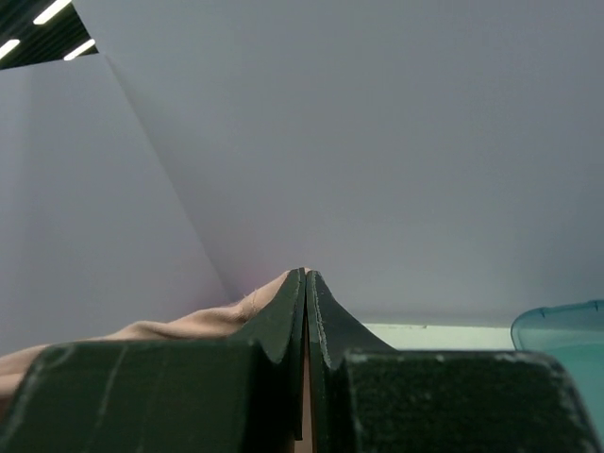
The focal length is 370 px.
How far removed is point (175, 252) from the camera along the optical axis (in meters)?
1.153

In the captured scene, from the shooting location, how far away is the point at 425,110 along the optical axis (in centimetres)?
73.0

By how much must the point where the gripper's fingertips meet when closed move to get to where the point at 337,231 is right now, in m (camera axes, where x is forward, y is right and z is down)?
(0.826, 0.074, -0.020)

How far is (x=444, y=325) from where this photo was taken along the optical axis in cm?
96.8

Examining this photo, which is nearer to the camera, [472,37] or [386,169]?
[472,37]

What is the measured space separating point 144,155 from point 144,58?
0.263 metres

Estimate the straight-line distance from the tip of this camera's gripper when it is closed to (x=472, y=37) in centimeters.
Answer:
66.0

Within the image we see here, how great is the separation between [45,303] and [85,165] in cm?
34.8

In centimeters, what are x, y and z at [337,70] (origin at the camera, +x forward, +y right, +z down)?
(76.2, 5.7, -33.4)

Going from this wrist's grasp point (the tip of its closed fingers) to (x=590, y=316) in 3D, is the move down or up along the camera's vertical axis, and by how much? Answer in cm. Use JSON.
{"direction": "down", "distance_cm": 15.6}

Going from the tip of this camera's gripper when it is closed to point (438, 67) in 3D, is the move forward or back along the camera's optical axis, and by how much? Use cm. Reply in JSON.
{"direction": "forward", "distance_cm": 52.9}

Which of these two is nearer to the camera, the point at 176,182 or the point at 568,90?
the point at 568,90

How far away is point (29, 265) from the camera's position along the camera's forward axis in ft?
2.667

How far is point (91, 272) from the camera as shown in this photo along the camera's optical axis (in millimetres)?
925

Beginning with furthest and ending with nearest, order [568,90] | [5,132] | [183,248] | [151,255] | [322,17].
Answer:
[183,248] > [151,255] > [5,132] > [322,17] > [568,90]

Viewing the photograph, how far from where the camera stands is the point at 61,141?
2.928 ft

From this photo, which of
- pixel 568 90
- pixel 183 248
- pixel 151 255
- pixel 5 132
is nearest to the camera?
pixel 568 90

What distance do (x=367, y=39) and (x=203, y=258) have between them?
0.851m

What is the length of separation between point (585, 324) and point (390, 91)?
62.8 centimetres

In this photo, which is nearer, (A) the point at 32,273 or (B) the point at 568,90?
(B) the point at 568,90

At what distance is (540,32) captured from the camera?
588mm

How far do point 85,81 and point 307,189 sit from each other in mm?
643

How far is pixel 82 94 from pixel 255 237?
586 mm

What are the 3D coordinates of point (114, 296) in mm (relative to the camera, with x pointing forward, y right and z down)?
(974, -515, 170)

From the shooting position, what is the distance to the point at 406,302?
99.2 cm

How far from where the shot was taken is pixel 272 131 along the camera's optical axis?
0.905m

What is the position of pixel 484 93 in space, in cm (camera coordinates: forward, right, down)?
(66.9, 31.8, -25.2)
